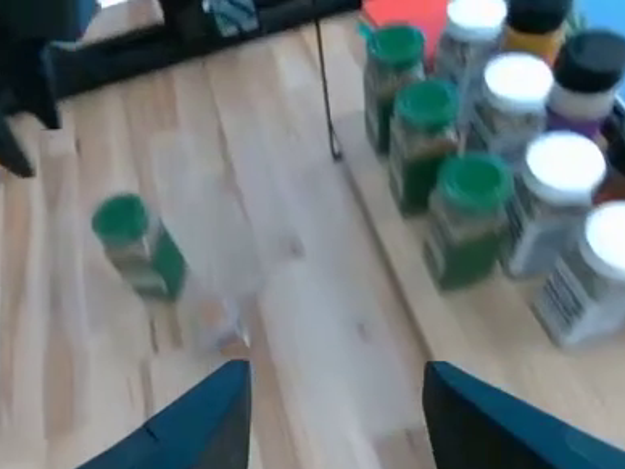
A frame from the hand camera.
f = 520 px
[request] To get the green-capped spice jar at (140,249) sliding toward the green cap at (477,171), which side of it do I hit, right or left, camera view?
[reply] left
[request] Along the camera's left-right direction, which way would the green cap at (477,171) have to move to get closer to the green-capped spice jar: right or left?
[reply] left
